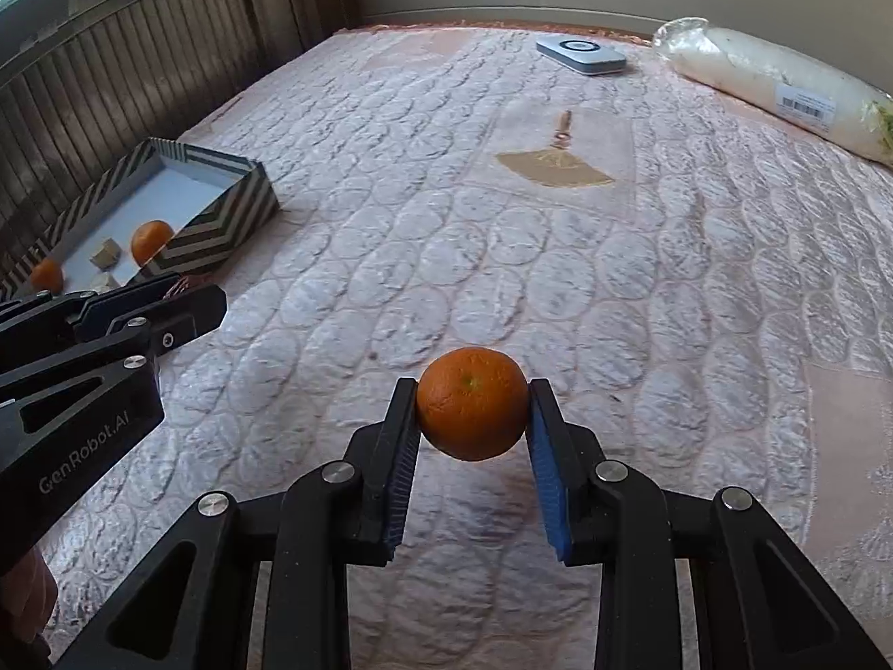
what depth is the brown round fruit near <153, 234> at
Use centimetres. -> 20.8 centimetres
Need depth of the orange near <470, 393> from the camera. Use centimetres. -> 10.4 centimetres
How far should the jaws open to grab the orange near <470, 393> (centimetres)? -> 3.0 centimetres
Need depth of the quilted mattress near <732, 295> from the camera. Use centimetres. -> 17.1 centimetres
